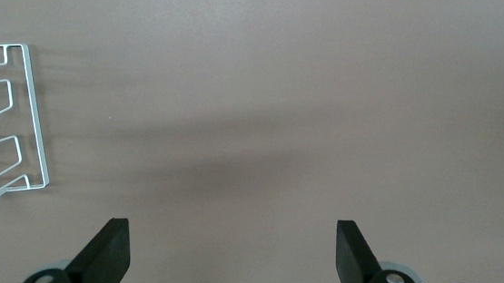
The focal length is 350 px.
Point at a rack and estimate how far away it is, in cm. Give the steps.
Position in the image: (8, 115)
Opposite edges: (1, 44), (6, 191)
Apparent size = sqrt((6 - 1)**2 + (191 - 44)**2) = 147 px
Physical size ~ 23.3 cm
Depth = focal length * physical size / apparent size = 350 * 23.3 / 147 = 55.5 cm
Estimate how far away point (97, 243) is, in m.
0.12
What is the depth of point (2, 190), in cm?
54.9
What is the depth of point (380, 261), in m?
0.63
